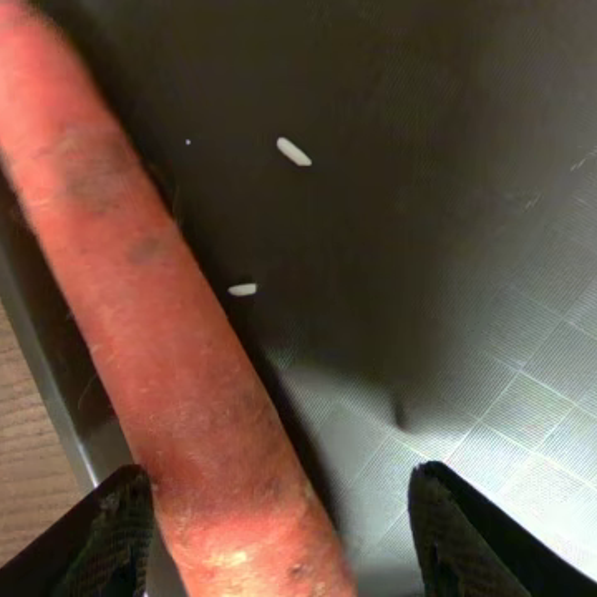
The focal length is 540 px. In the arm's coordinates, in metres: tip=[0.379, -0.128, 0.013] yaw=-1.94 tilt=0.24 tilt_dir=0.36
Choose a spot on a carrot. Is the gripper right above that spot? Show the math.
Carrot: at (251, 539)
Going straight down, the gripper lands at: (277, 489)
Error right in the picture ≈ -0.004 m
Error up in the picture ≈ -0.006 m
Picture right, in the arm's axes = (cos(yaw), sin(yaw)) = (cos(-1.94), sin(-1.94)) = (-0.361, -0.933)
Picture up, in the arm's axes = (-sin(yaw), cos(yaw)) = (0.933, -0.361)
Move = error right × picture right + error up × picture up = -0.004 × (-0.361, -0.933) + (-0.006) × (0.933, -0.361) = (-0.004, 0.006) m
Goal = tip + move = (0.379, -0.128) + (-0.004, 0.006) = (0.375, -0.122) m
Length of the move = √((-0.004)² + 0.006²) = 0.007 m
Lined up (within 0.02 m)? 0.007 < 0.02, so yes
